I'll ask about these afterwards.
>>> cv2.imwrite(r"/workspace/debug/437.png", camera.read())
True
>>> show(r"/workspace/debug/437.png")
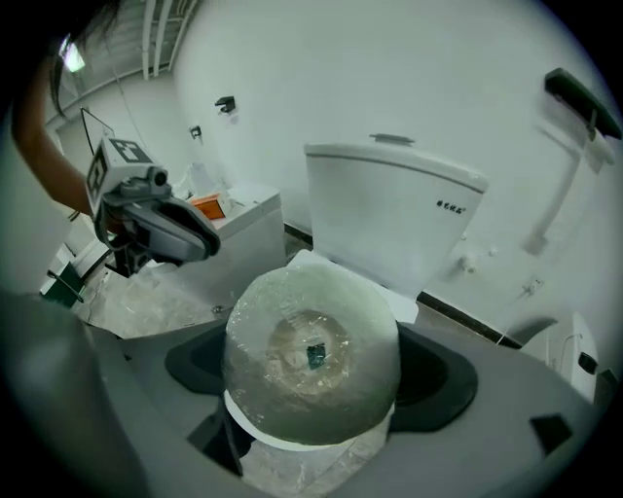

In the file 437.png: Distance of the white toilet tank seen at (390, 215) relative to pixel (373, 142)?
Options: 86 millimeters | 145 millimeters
145 millimeters
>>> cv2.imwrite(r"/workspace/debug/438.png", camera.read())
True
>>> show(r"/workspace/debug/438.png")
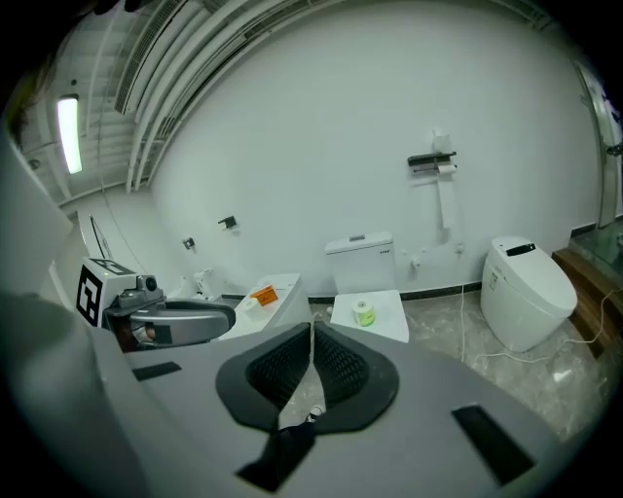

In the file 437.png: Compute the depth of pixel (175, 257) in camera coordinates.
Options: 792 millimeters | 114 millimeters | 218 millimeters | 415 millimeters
114 millimeters
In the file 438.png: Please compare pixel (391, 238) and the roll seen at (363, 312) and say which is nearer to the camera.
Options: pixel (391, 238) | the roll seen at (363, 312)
the roll seen at (363, 312)
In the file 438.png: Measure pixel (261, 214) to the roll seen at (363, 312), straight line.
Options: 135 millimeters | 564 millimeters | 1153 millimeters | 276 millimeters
1153 millimeters
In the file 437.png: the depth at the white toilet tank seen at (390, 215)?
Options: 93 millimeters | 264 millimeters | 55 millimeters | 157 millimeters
264 millimeters
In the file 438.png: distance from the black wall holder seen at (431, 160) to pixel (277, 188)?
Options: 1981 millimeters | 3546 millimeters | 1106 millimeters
1106 millimeters
